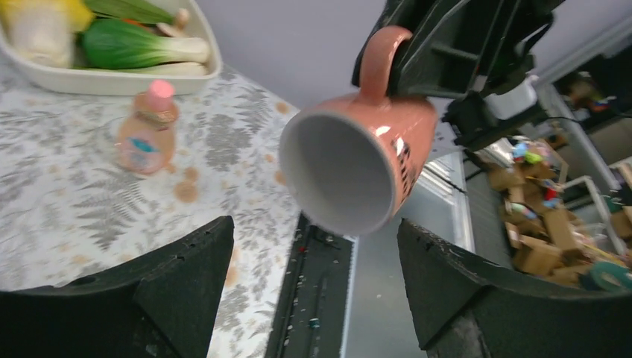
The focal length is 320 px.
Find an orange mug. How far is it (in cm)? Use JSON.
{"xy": [356, 143], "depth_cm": 14.7}
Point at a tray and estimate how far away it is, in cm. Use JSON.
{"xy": [59, 80], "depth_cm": 51.6}
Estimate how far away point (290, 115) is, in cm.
86.1
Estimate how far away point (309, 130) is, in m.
0.148
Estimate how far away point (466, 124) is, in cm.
53.3
